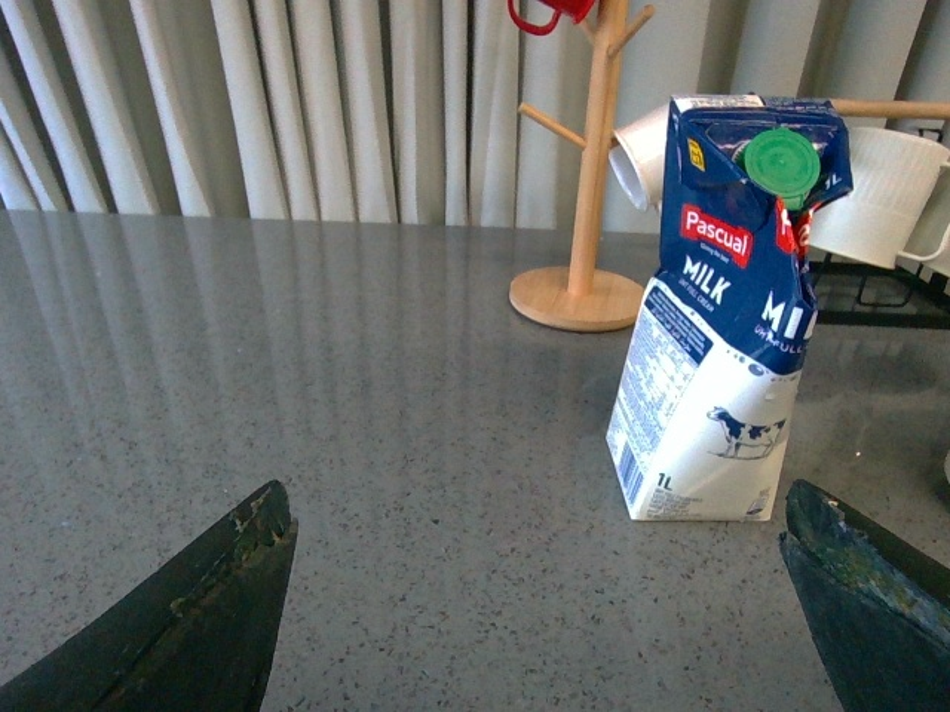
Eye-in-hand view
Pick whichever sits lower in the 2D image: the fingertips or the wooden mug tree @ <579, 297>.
The fingertips.
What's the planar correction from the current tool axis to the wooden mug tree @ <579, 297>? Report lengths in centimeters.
Right 8.3 cm / down 13.8 cm.
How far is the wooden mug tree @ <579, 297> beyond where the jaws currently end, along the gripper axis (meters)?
Around 0.400 m.
